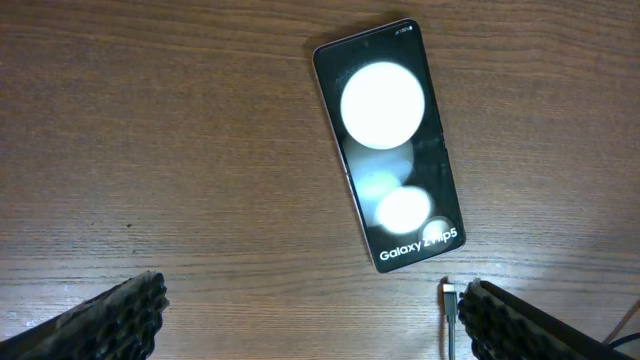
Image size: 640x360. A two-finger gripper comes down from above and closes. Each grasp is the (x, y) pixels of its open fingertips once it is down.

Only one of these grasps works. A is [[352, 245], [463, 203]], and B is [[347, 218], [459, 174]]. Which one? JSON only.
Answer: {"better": "B", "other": "off_balance"}

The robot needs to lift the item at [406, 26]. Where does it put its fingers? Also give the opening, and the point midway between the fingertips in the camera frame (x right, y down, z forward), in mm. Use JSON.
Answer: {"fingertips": [[331, 174], [454, 135]], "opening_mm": 90, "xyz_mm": [50, -18, 226]}

